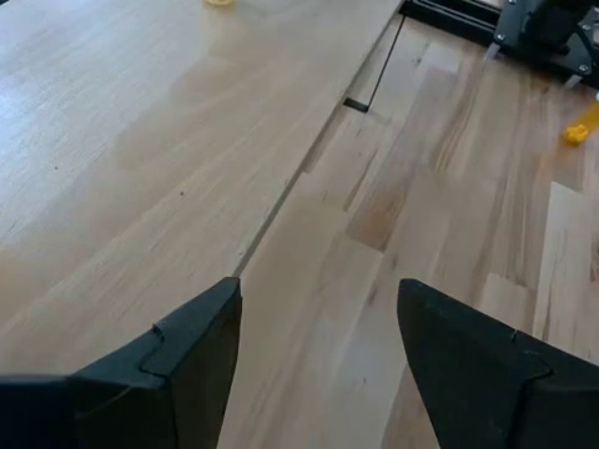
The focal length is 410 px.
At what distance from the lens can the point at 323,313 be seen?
0.310 metres

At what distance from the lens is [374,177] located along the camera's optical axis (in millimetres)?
392

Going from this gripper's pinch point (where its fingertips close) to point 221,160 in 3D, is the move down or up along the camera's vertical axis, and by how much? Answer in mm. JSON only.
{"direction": "up", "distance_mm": 50}

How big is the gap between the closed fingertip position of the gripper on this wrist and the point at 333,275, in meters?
0.222

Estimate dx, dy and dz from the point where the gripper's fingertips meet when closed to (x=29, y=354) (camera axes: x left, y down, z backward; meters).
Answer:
(0.097, 0.023, -0.020)

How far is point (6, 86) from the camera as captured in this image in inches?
7.52

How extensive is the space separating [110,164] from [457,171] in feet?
1.117

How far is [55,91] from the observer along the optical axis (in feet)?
0.635

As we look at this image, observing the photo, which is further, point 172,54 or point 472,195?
point 472,195

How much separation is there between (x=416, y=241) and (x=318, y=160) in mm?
120

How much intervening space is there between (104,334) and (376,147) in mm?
334

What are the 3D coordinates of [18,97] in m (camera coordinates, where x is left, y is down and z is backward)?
(0.134, -0.060, -0.188)

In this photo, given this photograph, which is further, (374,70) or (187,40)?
(374,70)

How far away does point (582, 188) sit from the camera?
0.426m

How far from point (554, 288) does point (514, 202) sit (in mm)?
92

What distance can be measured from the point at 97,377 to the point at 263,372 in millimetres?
240

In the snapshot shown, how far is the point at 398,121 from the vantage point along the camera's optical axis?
0.441m

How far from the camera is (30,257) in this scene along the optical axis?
0.485 feet

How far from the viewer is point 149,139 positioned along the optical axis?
18.7 cm

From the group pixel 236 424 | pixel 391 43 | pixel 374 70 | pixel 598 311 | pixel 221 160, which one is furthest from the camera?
pixel 391 43

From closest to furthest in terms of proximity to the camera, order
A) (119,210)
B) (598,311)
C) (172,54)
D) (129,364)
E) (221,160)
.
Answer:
(129,364) < (119,210) < (221,160) < (172,54) < (598,311)

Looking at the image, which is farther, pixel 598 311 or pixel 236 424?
pixel 598 311

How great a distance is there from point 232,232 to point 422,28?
20.03 inches

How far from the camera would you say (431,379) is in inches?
3.46

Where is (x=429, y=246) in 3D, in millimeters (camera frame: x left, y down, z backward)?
(-115, 19, -358)

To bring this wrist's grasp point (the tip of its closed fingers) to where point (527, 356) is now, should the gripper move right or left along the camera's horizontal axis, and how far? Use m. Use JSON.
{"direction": "right", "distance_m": 0.029}

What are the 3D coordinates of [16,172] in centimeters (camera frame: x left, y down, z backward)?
(11.9, -2.2, -16.6)
